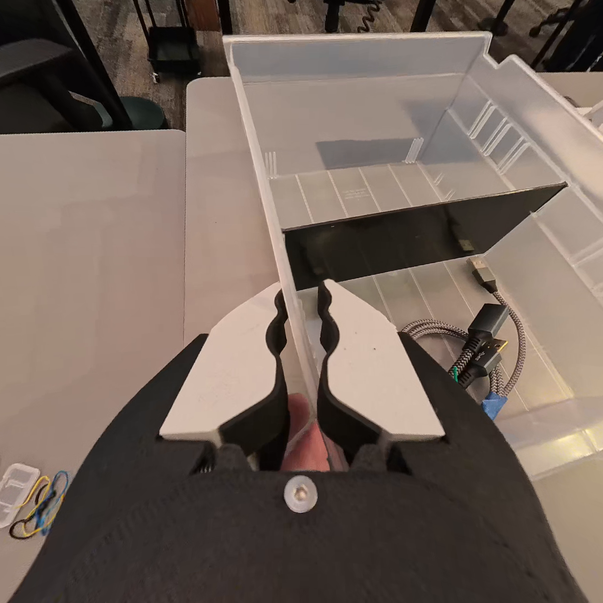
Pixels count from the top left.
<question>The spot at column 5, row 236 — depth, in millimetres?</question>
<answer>288 millimetres from the camera.</answer>
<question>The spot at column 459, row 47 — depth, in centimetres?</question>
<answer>It's about 21.3 centimetres away.</answer>
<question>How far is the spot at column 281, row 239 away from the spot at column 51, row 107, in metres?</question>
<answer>Straight line: 0.924 metres.</answer>
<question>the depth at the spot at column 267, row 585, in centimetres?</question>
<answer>Roughly 3.8 centimetres from the viewpoint.</answer>
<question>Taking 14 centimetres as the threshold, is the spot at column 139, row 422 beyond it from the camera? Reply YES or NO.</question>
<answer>NO</answer>
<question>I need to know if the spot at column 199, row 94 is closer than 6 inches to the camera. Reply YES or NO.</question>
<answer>NO</answer>
